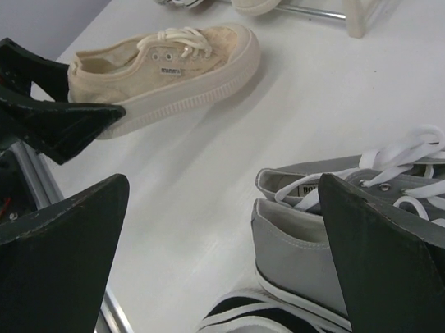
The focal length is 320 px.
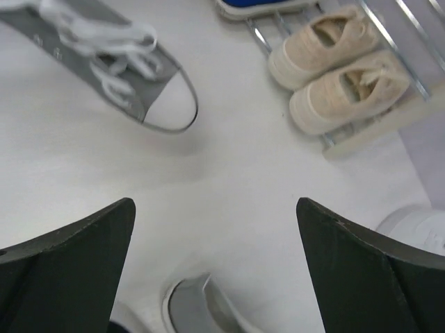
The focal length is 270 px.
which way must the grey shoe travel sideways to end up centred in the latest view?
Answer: Right.
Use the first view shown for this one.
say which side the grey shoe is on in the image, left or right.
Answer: Right.
